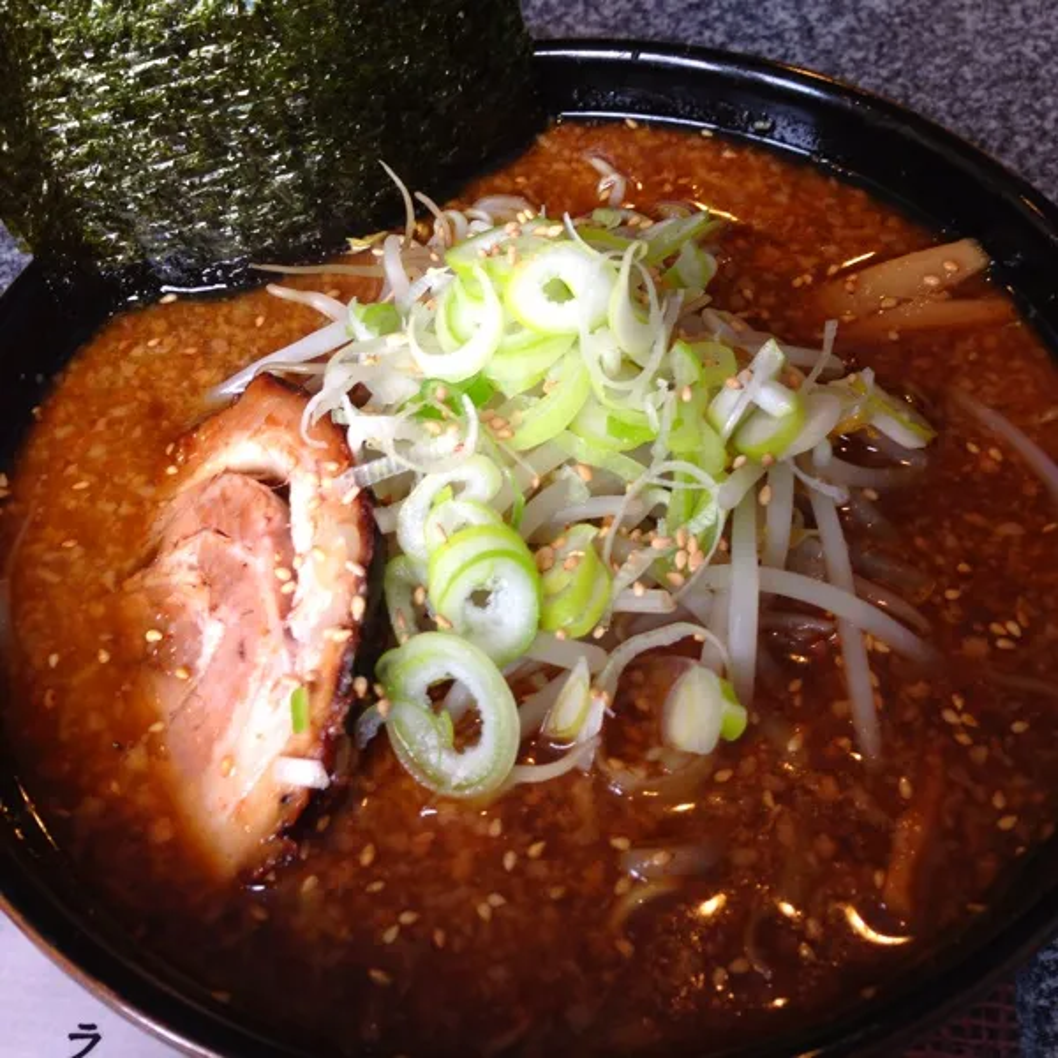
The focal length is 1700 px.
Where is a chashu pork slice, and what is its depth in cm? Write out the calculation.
Position in the image: (253, 619)
Endpoints: (231, 873), (270, 376)
Size in pixels = sqrt((270 - 231)**2 + (873 - 376)**2) = 499 px
Physical size ~ 7.8 cm
Depth = focal length * physical size / size in pixels = 1700 * 7.8 / 499 = 26.6 cm
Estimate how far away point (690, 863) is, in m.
0.249
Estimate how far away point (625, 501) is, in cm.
26.3
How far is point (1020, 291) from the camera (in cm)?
30.6
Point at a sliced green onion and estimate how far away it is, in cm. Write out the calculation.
Position in the image: (436, 729)
Endpoints: (413, 639), (485, 794)
Size in pixels = sqrt((485 - 413)**2 + (794 - 639)**2) = 171 px
Physical size ~ 2.6 cm
Depth = focal length * physical size / size in pixels = 1700 * 2.6 / 171 = 25.8 cm
